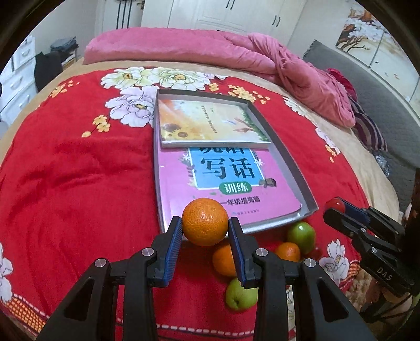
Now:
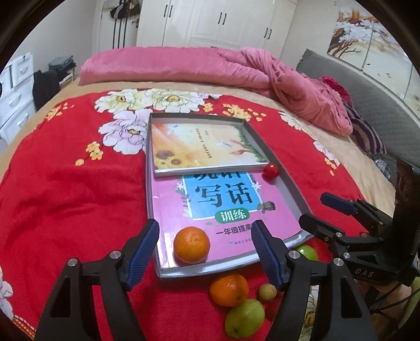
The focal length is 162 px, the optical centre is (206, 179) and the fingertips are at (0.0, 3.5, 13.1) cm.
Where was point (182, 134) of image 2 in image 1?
[188, 110]
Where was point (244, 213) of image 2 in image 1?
[247, 186]
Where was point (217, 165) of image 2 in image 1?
[222, 140]
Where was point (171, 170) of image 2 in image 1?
[178, 141]
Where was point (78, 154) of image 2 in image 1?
[85, 126]
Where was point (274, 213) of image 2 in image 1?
[275, 189]
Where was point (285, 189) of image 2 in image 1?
[286, 168]
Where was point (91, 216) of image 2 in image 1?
[97, 186]
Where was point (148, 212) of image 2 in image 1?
[155, 180]
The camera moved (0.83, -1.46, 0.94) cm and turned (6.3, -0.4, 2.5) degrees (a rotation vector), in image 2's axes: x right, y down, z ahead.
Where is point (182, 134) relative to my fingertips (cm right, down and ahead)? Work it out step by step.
Same point in image 1: (188, 110)
Lens distortion: small
Corrected for the turn = (188, 110) rotated by (-6.3, 0.4, -2.5) degrees = (187, 131)
Parallax in x = 187 - 182 = 5 px, too small to triangulate
Depth ≈ 30.5 cm
Right of the camera ≈ -4.8 cm
Down from the camera ≈ -8.8 cm
From the fingertips = (right, down, depth) - fingertips = (-4.8, -8.8, 30.5) - (0.0, 3.5, 13.1) = (-4.8, -12.3, 17.4) cm
Is that point where the fingertips would close? no
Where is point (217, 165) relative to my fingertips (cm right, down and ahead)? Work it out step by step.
Same point in image 1: (222, 140)
Lens distortion: small
Corrected for the turn = (222, 140) rotated by (-6.3, 0.4, -2.5) degrees = (222, 158)
Parallax in y = 158 - 165 = -7 px, too small to triangulate
Depth ≈ 26.0 cm
Right of the camera = (x - centre x) × depth / focal length = (217 - 206) × 26.0 / 162 = 1.8 cm
Down from the camera = (y - centre y) × depth / focal length = (165 - 179) × 26.0 / 162 = -2.2 cm
From the fingertips = (right, down, depth) - fingertips = (1.8, -2.2, 26.0) - (0.0, 3.5, 13.1) = (1.8, -5.7, 12.9) cm
Is that point where the fingertips would close? no
